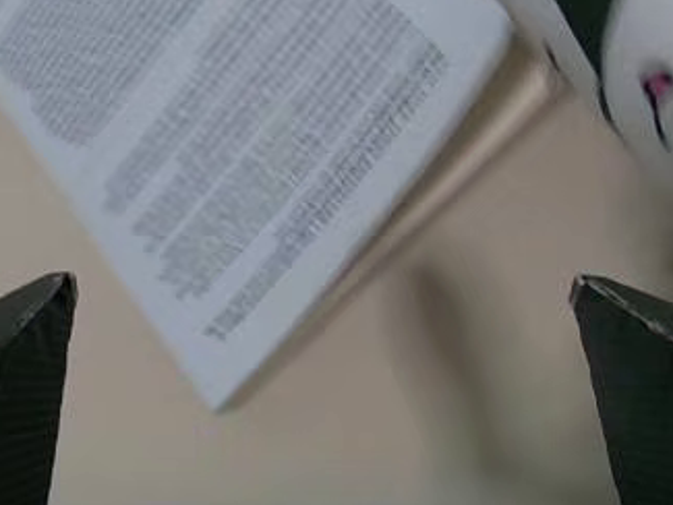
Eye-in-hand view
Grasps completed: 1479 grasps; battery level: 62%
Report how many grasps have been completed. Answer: 1479 grasps
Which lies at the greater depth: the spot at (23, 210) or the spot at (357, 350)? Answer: spot at (23, 210)
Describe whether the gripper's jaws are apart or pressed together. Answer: The gripper's jaws are wide apart.
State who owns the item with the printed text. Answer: I can't tell from the photo who owns it.
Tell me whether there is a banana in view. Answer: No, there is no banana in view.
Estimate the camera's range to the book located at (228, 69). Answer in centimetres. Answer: 23.0
